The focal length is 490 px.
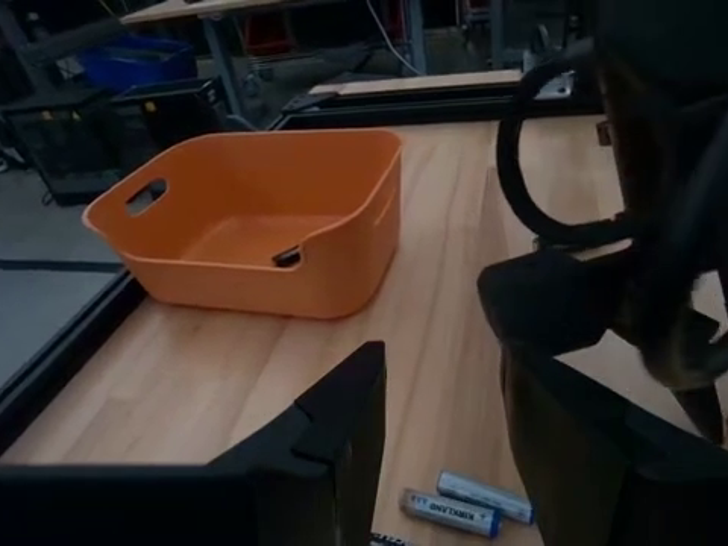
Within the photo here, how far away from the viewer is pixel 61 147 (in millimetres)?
2591

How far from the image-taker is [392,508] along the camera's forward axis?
0.22 metres

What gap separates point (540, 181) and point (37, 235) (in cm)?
268.7

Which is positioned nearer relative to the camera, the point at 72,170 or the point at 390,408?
the point at 390,408

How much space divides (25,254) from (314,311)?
2.54 m

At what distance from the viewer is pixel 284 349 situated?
12.36 inches

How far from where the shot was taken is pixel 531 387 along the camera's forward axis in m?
0.09

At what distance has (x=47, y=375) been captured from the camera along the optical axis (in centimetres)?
31.7

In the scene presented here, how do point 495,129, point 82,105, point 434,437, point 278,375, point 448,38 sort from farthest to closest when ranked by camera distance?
point 448,38
point 82,105
point 495,129
point 278,375
point 434,437

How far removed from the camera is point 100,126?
8.164 feet

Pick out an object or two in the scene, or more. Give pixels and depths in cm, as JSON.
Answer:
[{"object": "orange bin", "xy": [263, 220], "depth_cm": 44.3}]

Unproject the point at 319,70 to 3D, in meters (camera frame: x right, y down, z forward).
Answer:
(-0.318, -1.464, 3.583)

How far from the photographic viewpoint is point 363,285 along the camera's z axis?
312 mm

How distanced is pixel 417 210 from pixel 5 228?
9.487 feet

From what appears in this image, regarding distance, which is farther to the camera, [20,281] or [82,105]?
[82,105]

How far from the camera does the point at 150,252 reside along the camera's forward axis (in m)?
0.38

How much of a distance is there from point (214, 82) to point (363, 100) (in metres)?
1.95

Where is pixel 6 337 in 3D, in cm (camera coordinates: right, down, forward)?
(-127.7, 23.2, 182.6)
